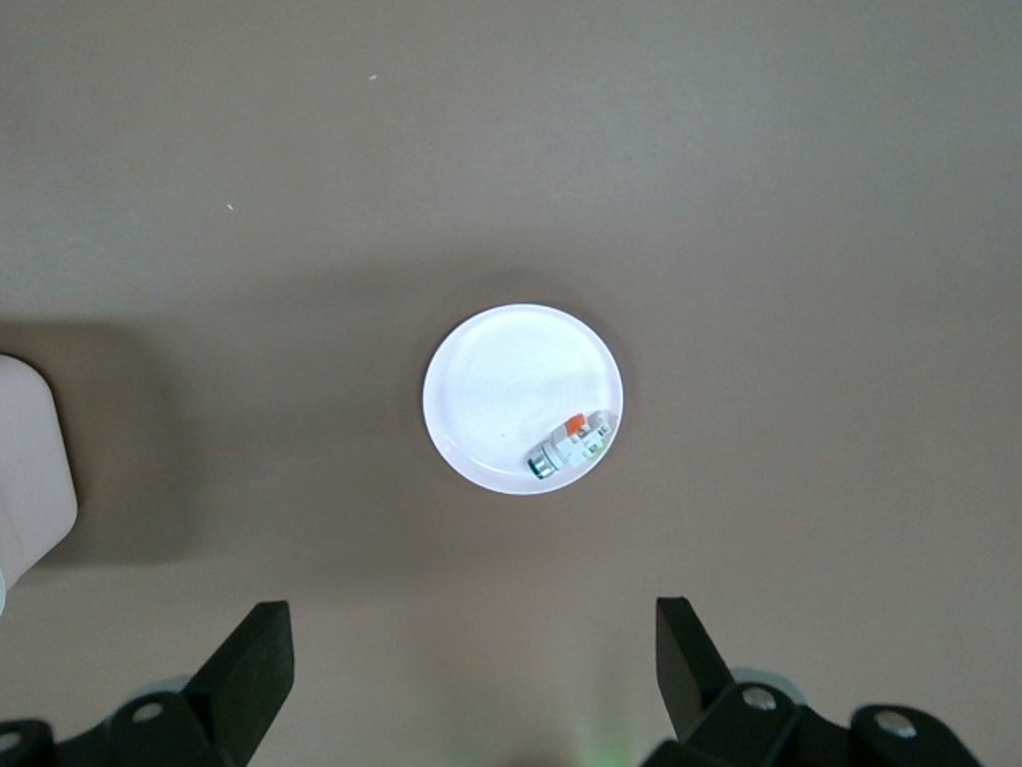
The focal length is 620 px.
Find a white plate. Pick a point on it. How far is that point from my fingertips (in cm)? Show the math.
Where the fingertips would meet: at (473, 611), depth ≈ 16.4 cm
White plate: at (519, 366), depth ≈ 57.9 cm
Ahead = object depth − fingertip depth = 57.9 − 16.4 = 41.5 cm
Right of the fingertips ≈ 1.6 cm
Down from the fingertips ≈ -7.8 cm
Total distance = √(ahead² + right² + down²) = √(41.5² + 1.6² + (-7.8)²) = 42.3 cm
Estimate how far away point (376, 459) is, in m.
0.610
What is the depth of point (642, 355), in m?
0.581
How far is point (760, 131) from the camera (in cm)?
52.6
